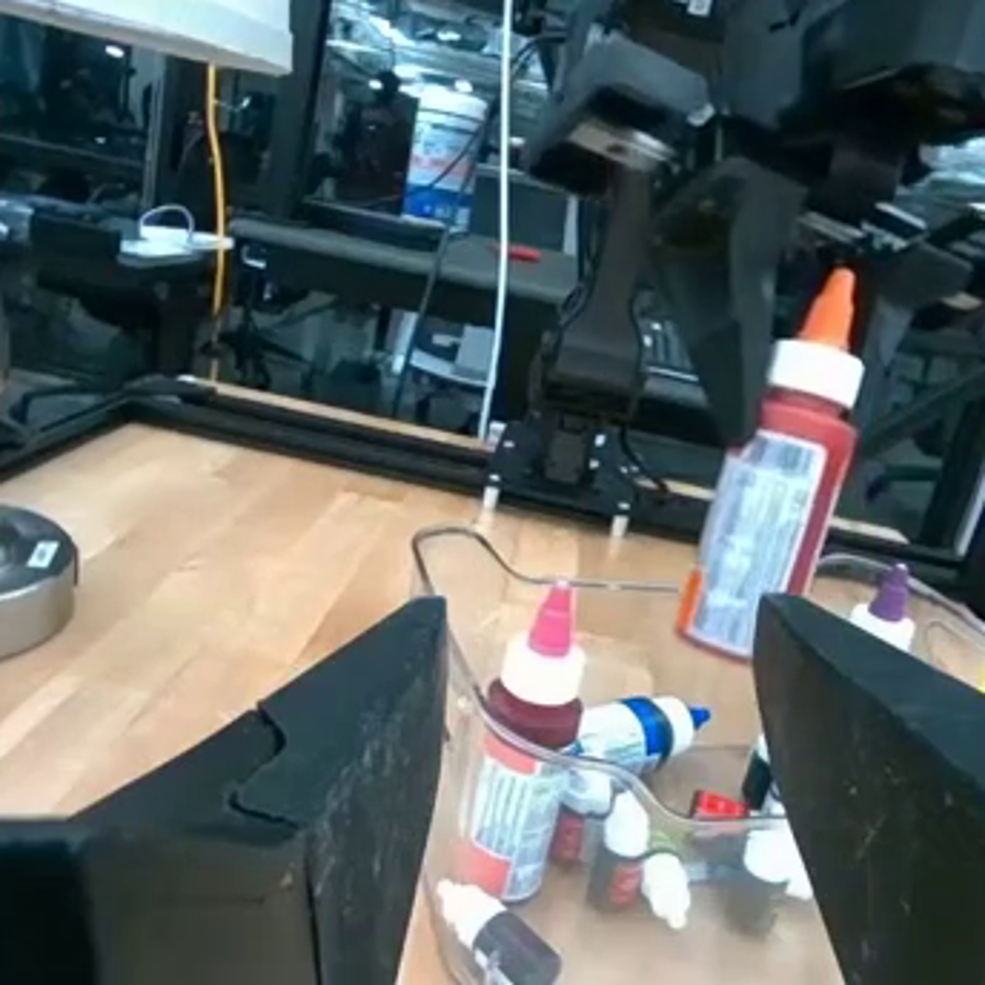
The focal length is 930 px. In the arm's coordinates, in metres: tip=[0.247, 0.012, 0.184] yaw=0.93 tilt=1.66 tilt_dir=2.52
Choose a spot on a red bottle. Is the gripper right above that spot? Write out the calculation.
Red bottle: at (774, 505)
Going straight down, the gripper lands: below the picture
Offset right in the picture: about 0.063 m
Offset up in the picture: about 0.148 m
Picture right, in the arm's axes = (cos(yaw), sin(yaw)) = (cos(0.93), sin(0.93)) = (0.598, 0.802)
Picture up, in the arm's axes = (-sin(yaw), cos(yaw)) = (-0.802, 0.598)
Move = offset right * picture right + offset up * picture up = 0.063 * (0.598, 0.802) + 0.148 * (-0.802, 0.598) = (-0.081, 0.139) m
Goal = tip + move = (0.247, 0.012) + (-0.081, 0.139) = (0.166, 0.151) m
Length of the move = sqrt((-0.081)^2 + 0.139^2) = 0.161 m
Lined up (within 0.02 m)? 0.161 >= 0.02, so no
